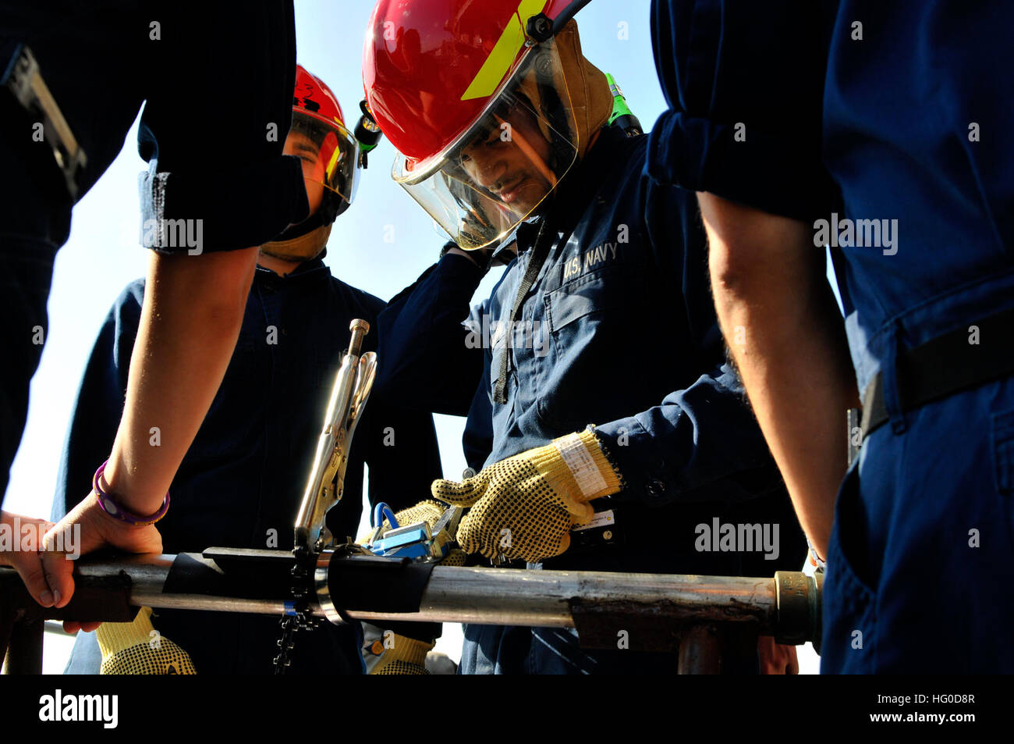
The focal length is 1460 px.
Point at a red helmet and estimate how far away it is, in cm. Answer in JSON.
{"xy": [317, 166], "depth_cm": 244.9}
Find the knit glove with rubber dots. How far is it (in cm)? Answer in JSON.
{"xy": [531, 499], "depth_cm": 167.0}
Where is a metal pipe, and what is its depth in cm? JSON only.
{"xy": [497, 594], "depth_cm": 140.9}
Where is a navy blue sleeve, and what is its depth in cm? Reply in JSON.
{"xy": [709, 401], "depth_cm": 166.4}
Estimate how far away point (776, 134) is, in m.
1.231
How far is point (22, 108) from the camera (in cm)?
112.6
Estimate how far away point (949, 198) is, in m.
1.069
